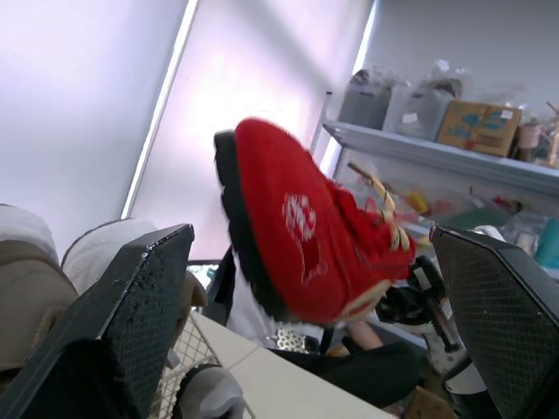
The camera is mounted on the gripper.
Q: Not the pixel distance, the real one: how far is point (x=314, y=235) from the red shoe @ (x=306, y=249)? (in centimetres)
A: roughly 0.7 centimetres
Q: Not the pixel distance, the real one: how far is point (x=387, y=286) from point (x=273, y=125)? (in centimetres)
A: roughly 10.4 centimetres
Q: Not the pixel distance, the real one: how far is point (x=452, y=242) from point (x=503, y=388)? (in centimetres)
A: roughly 3.5 centimetres
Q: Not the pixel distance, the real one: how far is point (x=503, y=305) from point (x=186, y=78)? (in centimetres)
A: roughly 116.3 centimetres
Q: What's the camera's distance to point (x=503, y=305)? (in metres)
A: About 0.070 metres.
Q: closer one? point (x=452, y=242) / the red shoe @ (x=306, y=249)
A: It's point (x=452, y=242).
